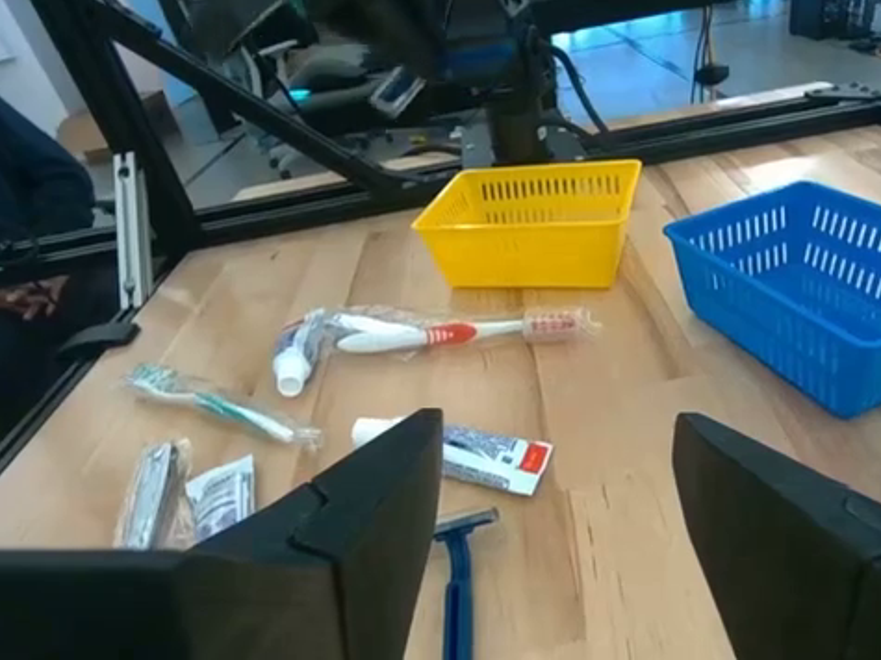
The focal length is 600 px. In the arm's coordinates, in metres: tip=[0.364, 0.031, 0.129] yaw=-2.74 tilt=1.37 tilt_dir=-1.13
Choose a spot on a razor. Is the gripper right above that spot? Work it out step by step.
Razor: at (460, 558)
Where the gripper would land: below the image
Offset right in the image ≈ -0.057 m
Offset up in the image ≈ 0.081 m
Image right, in the arm's axes = (cos(yaw), sin(yaw)) = (cos(-2.74), sin(-2.74)) = (-0.920, -0.391)
Image up, in the arm's axes = (-sin(yaw), cos(yaw)) = (0.391, -0.920)
Move = offset right × image right + offset up × image up = -0.057 × (-0.920, -0.391) + 0.081 × (0.391, -0.920) = (0.084, -0.052) m
Goal = tip + move = (0.364, 0.031) + (0.084, -0.052) = (0.448, -0.021) m
Length of the move = √(0.084² + (-0.052)²) = 0.099 m
Lined up (within 0.02 m)? 0.099 ≥ 0.02, so no
